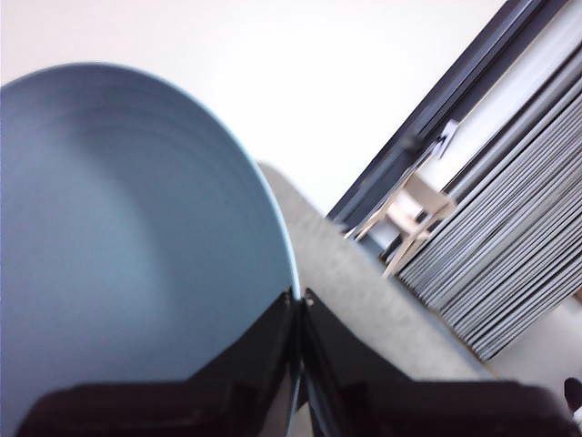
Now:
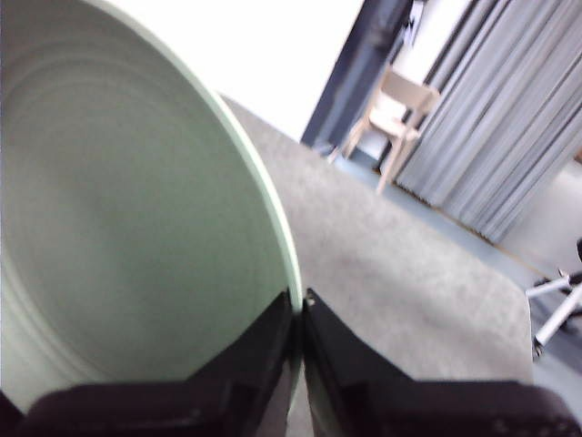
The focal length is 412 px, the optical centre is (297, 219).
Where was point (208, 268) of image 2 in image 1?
hidden
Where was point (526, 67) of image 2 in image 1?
[540, 201]
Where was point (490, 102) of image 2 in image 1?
[502, 224]
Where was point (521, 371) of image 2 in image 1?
out of view
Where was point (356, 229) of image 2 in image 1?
[374, 318]
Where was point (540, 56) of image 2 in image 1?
[555, 195]
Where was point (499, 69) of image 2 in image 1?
[515, 197]
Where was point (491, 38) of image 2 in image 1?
[512, 168]
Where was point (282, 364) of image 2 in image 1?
on the gripper
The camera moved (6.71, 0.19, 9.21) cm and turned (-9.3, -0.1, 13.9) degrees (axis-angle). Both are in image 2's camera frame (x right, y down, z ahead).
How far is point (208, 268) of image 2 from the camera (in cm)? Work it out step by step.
Match in image 1: hidden, so can't triangulate
Depth by eye ≈ 15.7 cm
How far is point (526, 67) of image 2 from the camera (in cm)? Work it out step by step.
Match in image 1: (540, 201)
Lens distortion: small
Corrected for the turn = (540, 201) rotated by (9.3, 0.1, -13.9) degrees = (529, 73)
Disparity in y = 73 − 67 = 6 px, too small to triangulate
Depth by eye ≈ 260.3 cm
